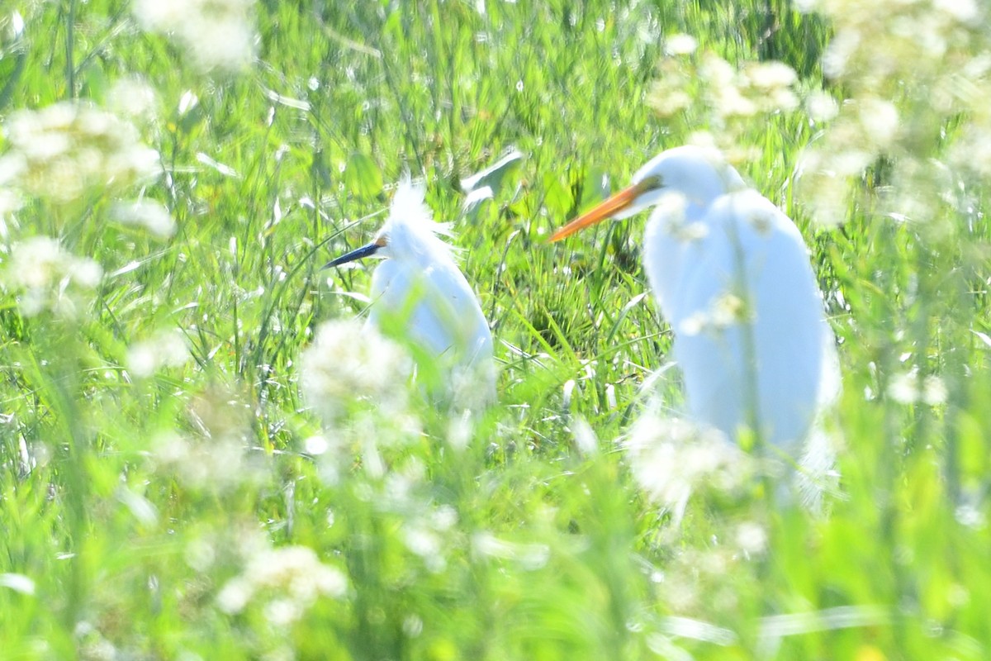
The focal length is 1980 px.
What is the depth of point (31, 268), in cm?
111.3
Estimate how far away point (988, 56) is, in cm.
113.8
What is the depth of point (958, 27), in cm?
110.3
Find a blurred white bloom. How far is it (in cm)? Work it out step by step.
Pixel: (682, 460)
Edges: (624, 447), (750, 473)
Apparent span = √((750 − 624)² + (473 − 447)²) = 129 px
True span ≈ 7.5 cm
Depth = focal length × true span ÷ apparent span = 1980 × 7.5 ÷ 129 = 115.1 cm
